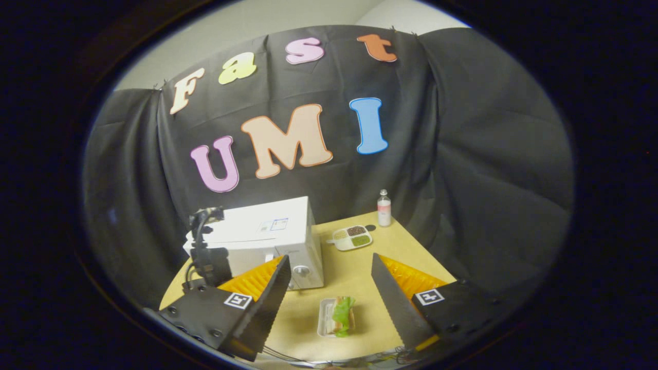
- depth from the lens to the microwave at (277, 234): 39.9 cm.
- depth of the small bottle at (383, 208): 68.7 cm.
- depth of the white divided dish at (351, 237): 67.2 cm.
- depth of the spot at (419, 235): 94.3 cm.
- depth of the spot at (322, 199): 80.9 cm.
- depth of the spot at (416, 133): 72.4 cm.
